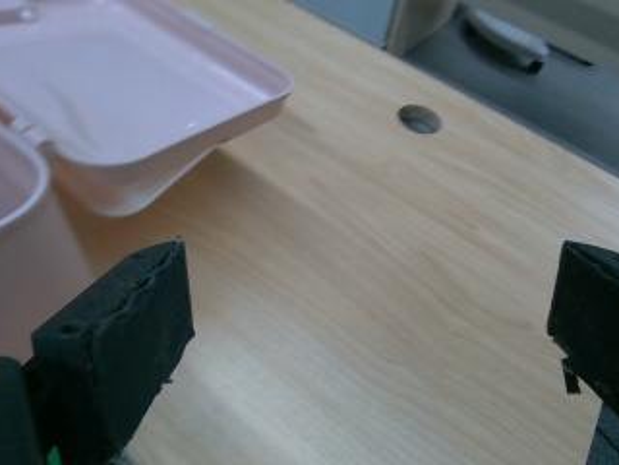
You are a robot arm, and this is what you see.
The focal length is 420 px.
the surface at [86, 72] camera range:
29.4cm
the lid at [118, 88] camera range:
29.0cm
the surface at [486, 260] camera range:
34.6cm
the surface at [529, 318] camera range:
31.6cm
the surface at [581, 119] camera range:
152.9cm
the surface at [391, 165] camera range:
40.1cm
